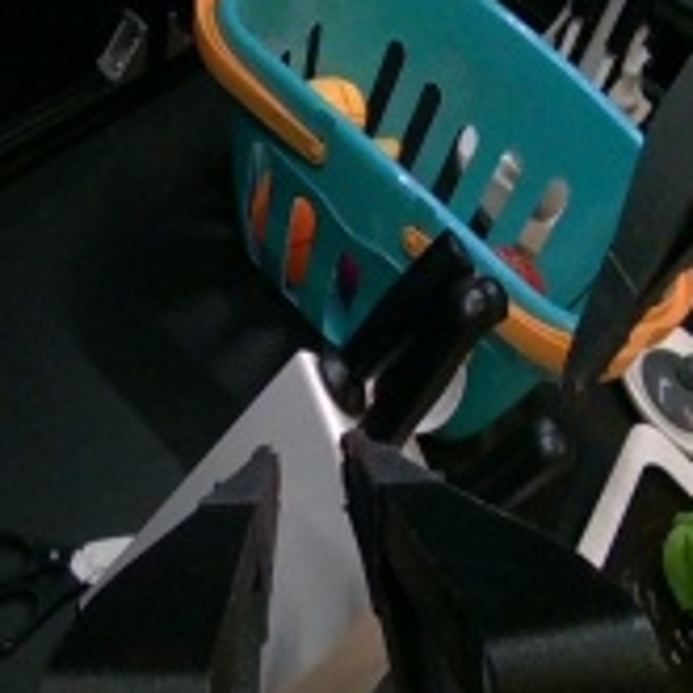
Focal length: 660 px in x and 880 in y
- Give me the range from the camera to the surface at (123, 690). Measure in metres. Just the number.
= 0.068
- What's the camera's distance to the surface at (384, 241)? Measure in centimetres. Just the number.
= 29.6
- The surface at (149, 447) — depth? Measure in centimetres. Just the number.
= 32.0
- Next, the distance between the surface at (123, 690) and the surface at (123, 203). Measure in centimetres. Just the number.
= 35.2
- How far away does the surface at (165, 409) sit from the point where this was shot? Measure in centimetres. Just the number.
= 33.3
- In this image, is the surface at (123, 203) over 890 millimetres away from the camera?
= No.
